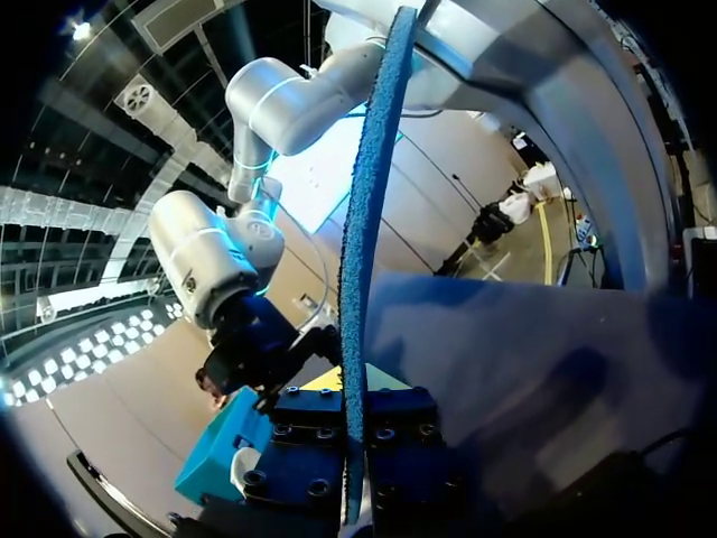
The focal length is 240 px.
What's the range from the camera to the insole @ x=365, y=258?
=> 5.9 centimetres
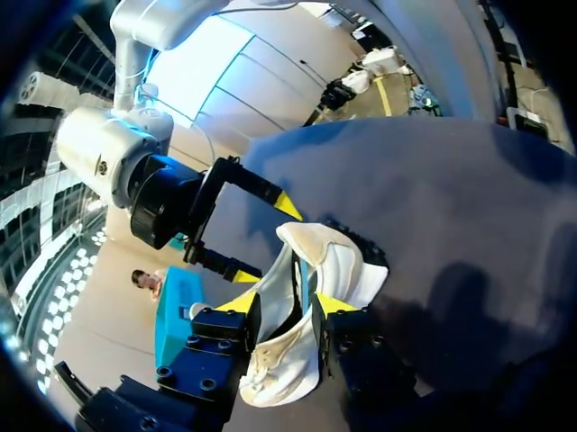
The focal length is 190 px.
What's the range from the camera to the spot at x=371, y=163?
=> 27.0 centimetres
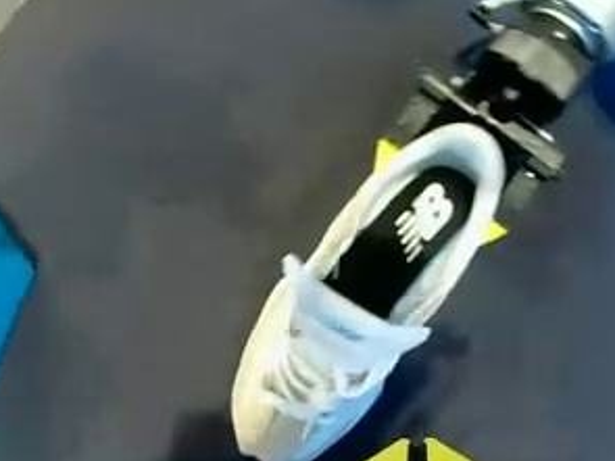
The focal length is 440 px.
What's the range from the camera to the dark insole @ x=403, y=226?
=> 32.8 centimetres
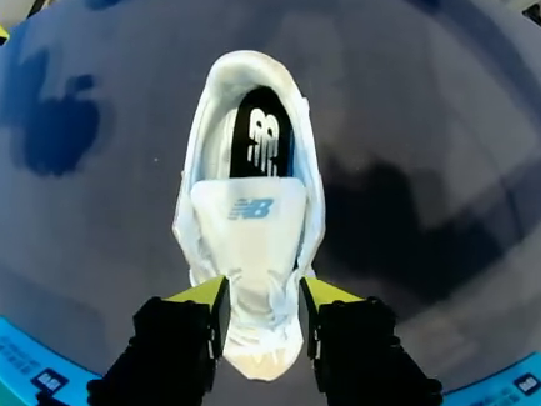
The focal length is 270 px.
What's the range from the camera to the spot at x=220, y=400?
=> 28.1 centimetres
